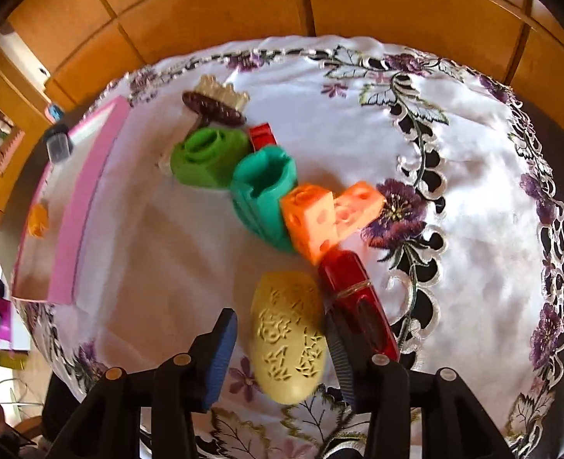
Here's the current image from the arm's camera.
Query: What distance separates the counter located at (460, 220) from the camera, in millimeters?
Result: 142
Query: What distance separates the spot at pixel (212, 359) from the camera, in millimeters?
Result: 74
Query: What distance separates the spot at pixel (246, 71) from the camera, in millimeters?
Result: 254
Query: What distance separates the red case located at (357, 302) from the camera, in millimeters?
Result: 114
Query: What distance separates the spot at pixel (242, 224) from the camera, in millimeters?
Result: 170
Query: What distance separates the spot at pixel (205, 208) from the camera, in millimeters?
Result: 181
